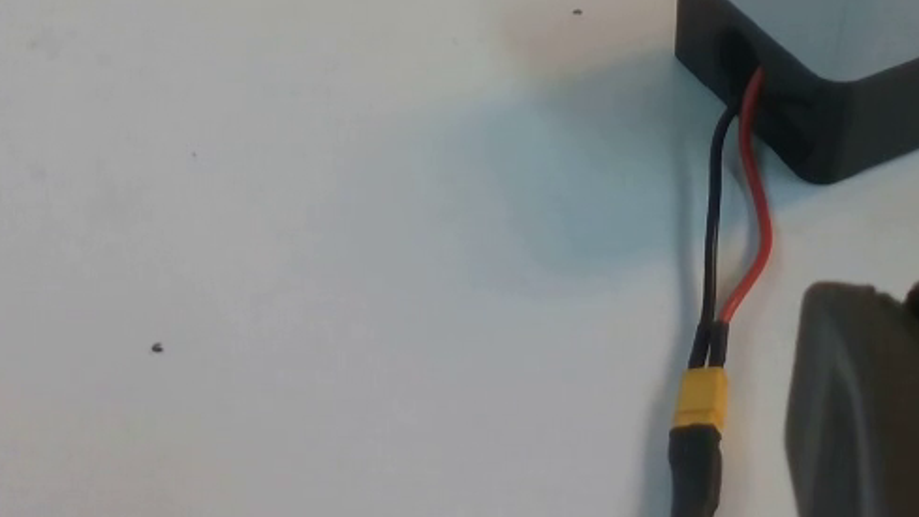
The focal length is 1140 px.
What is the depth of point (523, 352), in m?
0.266
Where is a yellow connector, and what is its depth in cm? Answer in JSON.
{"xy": [701, 395], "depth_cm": 24.7}
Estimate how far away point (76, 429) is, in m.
0.264
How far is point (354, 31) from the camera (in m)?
0.370
